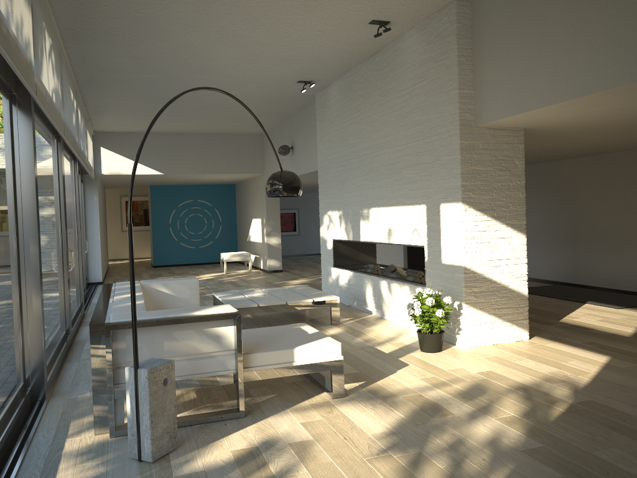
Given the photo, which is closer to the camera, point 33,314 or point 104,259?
point 33,314

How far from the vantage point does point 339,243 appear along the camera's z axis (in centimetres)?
793

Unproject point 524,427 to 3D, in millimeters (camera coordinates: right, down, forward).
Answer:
(1138, 1084, 3053)

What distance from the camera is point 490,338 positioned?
4.96m

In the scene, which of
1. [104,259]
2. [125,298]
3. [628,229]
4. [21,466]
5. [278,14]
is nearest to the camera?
[21,466]

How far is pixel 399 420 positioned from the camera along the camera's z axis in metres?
3.23

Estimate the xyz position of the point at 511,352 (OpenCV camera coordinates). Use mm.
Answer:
(1637, 1023, 4676)

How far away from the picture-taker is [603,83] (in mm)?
3559

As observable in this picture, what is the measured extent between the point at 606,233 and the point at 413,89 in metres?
4.11

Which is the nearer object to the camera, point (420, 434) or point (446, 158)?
point (420, 434)

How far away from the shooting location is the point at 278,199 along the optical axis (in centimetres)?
1225

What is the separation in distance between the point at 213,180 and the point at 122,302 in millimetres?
10184

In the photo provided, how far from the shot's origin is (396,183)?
5.97 m

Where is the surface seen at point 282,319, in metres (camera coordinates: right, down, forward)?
(-0.43, 1.04, 6.56)

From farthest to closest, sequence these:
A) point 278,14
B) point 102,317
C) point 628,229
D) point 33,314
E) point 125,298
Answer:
point 628,229, point 278,14, point 125,298, point 33,314, point 102,317

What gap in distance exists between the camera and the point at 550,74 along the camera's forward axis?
13.1 ft

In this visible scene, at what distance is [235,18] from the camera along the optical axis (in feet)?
16.6

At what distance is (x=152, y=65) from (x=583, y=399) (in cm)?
558

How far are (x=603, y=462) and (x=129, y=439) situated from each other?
2.32 m

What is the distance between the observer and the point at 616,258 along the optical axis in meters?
7.65

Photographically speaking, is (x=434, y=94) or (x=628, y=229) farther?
(x=628, y=229)

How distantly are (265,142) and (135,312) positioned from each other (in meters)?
9.46

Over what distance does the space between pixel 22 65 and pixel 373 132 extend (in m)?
3.98
